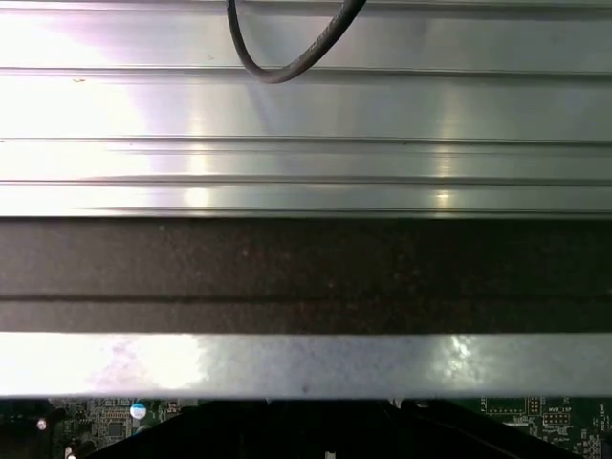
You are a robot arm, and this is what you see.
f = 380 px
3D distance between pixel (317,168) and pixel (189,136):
81 mm
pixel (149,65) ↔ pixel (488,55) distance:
203 mm
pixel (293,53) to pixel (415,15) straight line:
76 mm
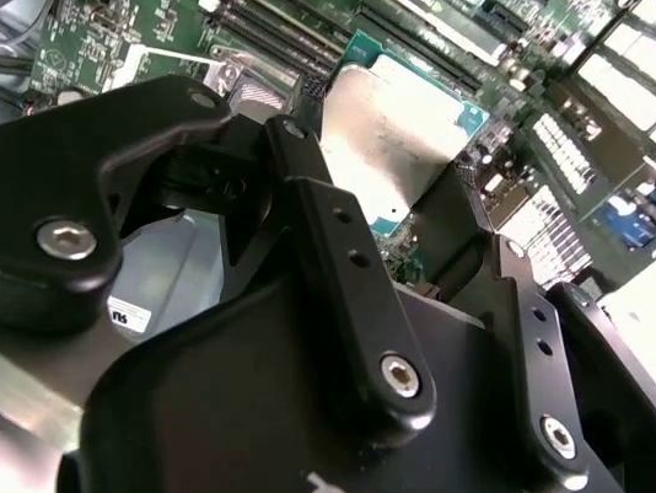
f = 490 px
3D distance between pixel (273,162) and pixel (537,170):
257 mm
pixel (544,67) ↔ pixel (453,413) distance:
282 mm
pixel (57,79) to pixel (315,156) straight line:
278 mm
